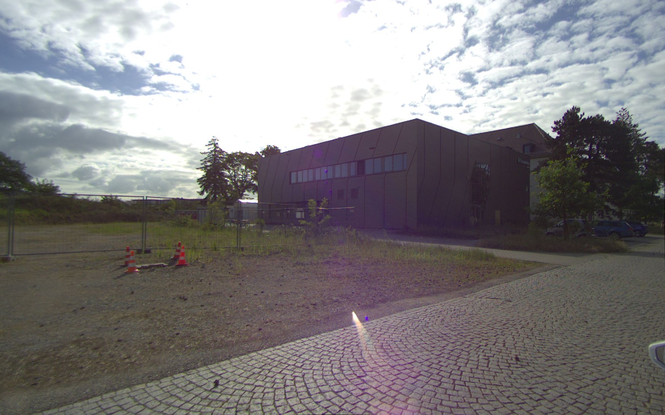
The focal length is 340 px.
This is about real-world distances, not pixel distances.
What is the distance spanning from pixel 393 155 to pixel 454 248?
22.9 meters

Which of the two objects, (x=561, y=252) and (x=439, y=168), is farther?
(x=439, y=168)

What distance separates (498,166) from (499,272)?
126ft

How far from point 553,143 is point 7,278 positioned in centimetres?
6152

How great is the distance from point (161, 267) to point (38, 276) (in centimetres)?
242

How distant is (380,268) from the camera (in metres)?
9.41

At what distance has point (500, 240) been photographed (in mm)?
17119

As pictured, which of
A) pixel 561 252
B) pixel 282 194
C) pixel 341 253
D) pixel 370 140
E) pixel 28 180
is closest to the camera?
pixel 341 253

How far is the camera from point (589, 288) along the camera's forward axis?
23.3 feet

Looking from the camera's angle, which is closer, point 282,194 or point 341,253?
point 341,253

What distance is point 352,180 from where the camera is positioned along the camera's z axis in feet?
123

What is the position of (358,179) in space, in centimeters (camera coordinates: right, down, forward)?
(258, -317, 3662)

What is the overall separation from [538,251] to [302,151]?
33841mm

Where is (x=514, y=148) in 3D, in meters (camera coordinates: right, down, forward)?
(33.25, -11.01, 63.31)

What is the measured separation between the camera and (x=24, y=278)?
7.25 meters

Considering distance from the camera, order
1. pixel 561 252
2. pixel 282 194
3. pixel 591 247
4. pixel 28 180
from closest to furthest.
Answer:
pixel 561 252, pixel 591 247, pixel 282 194, pixel 28 180

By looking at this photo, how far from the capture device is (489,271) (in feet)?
30.4

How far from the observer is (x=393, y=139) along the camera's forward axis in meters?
33.2

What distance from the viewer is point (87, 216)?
2162 inches

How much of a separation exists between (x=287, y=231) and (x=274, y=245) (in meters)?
6.56

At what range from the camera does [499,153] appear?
4330 cm

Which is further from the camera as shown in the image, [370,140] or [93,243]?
[370,140]

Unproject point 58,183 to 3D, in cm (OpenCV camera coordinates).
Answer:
(-5155, -467, 6342)
